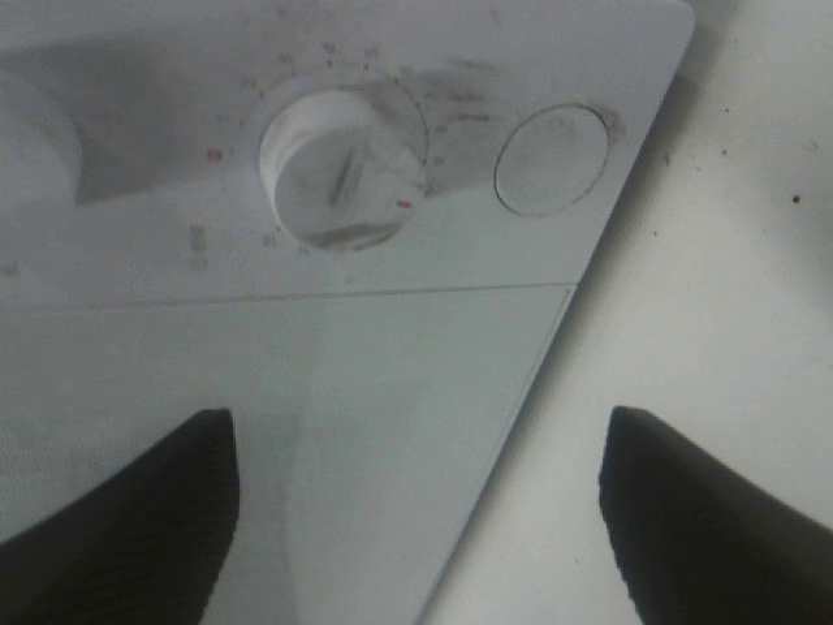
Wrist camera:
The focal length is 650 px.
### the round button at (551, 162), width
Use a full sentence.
The width of the round button at (551, 162) is 0.035 m.

